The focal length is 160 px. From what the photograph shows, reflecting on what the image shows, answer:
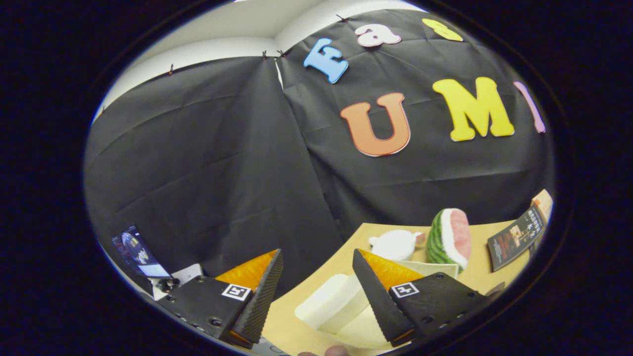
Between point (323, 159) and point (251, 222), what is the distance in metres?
0.556

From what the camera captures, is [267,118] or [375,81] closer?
[375,81]

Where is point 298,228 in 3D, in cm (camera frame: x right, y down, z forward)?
(-12.5, 31.2, 85.7)

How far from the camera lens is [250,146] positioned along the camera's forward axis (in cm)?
76.6

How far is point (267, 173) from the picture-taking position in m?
0.802

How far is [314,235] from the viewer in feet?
2.945

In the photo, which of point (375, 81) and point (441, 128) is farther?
point (375, 81)

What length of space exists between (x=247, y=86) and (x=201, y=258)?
3.884ft

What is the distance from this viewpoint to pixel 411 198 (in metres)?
0.672

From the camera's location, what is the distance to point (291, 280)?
795mm

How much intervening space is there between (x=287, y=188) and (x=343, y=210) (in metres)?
0.367

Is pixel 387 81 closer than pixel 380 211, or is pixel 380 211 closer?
pixel 387 81

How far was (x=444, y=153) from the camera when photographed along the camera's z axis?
518 mm

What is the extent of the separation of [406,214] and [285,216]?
635 mm

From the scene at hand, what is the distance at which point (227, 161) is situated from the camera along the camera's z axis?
0.701 m

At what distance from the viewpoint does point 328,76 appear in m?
0.733

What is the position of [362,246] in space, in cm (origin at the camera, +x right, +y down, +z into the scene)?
(18.1, 33.1, 62.0)
